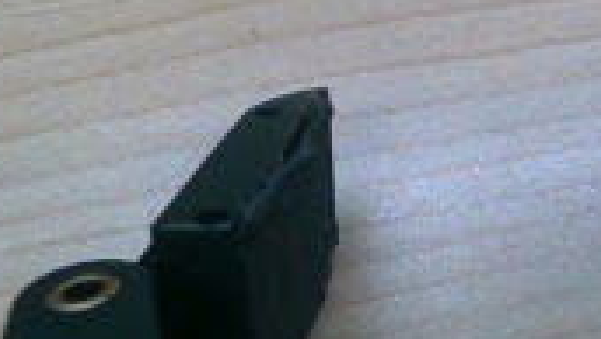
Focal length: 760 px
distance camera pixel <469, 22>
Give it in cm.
Roughly 12.2 cm.
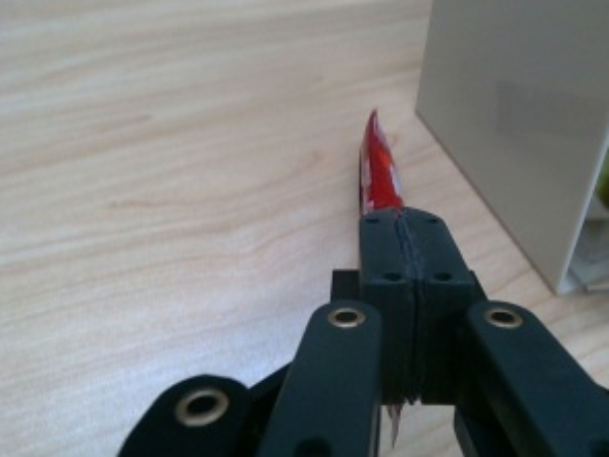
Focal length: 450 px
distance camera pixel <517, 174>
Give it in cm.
Roughly 17.3 cm.
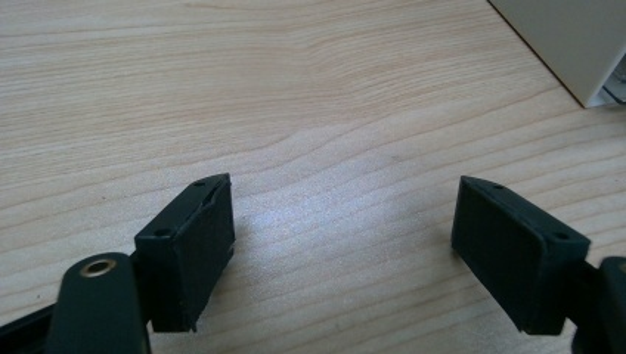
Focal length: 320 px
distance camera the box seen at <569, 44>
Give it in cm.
Roughly 13.7 cm.
